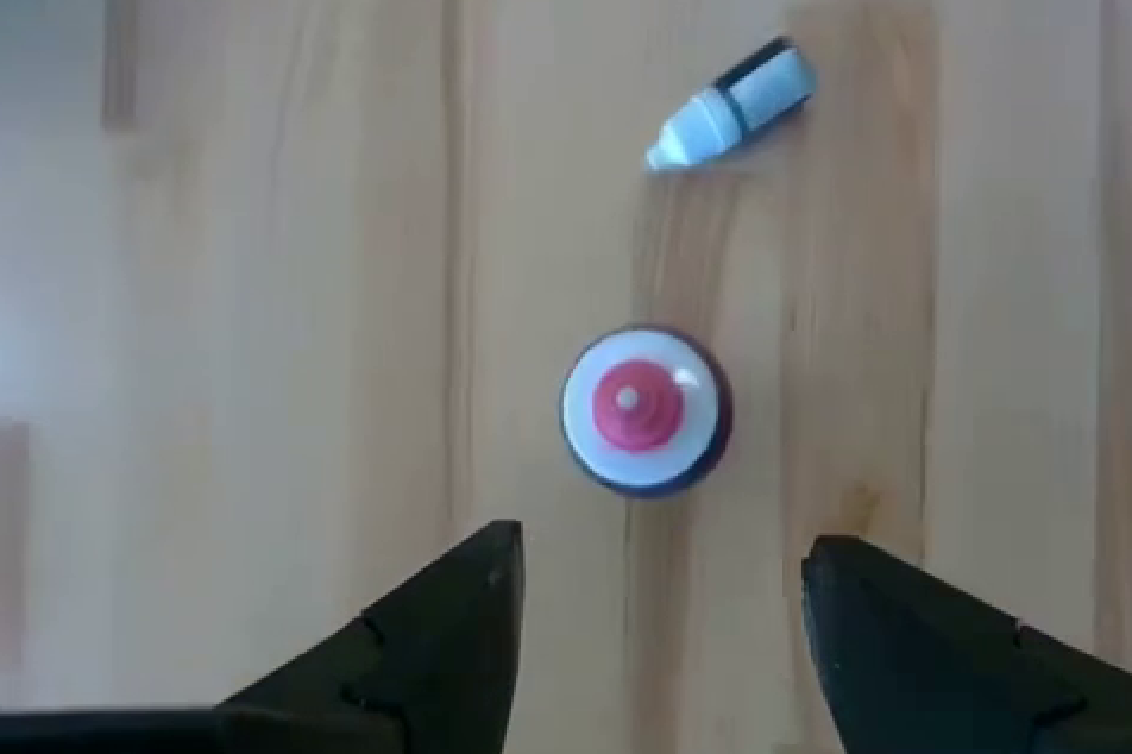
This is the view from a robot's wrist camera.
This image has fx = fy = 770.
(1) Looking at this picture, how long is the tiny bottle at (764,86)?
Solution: The longest measurement of the tiny bottle at (764,86) is around 5.0cm.
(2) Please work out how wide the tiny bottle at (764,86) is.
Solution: The real-world width of the tiny bottle at (764,86) is close to 1.7cm.
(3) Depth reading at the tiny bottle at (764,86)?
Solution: The camera depth at the tiny bottle at (764,86) is 20.7cm.
